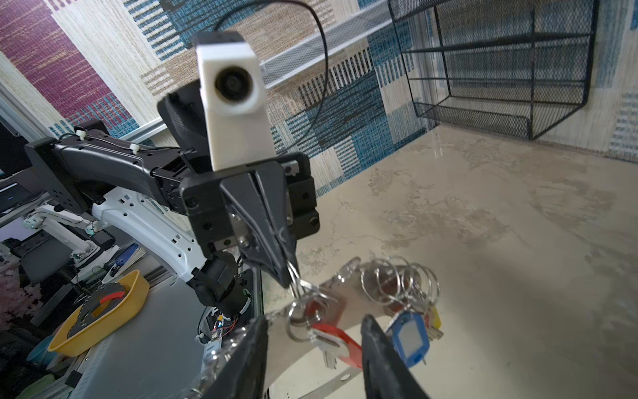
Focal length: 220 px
### Determine if the blue tag at pixel (x=410, y=341) is positioned left of the end effector. Return a boolean.
False

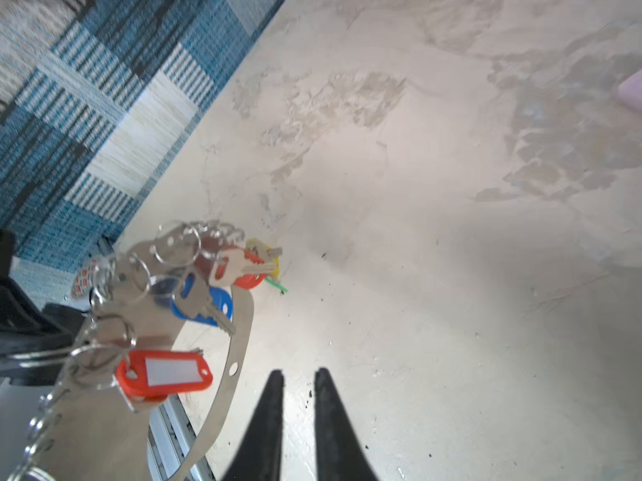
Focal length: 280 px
### Determine if the red-tagged key at pixel (x=159, y=373) is positioned left of the end effector. Return a boolean.
True

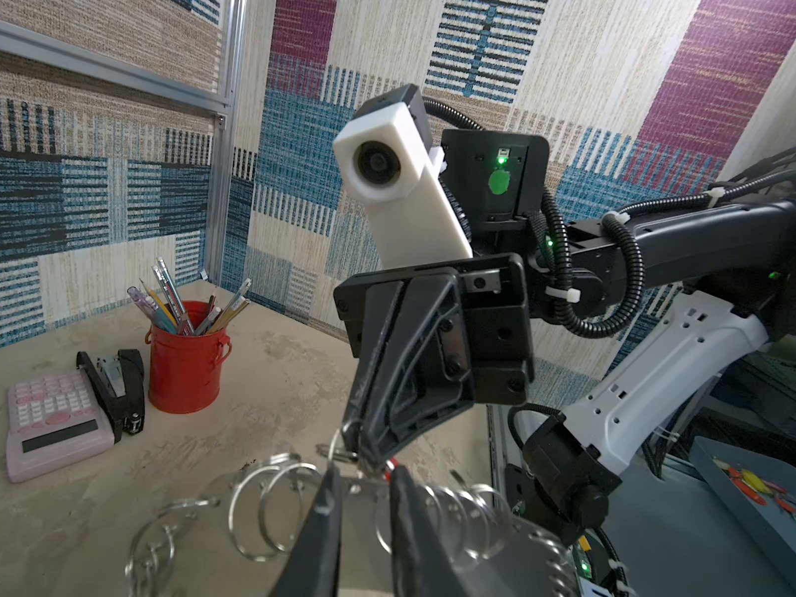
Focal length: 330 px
### Determine if the pink calculator at pixel (x=61, y=432) is positioned left of the end effector. Return a boolean.
True

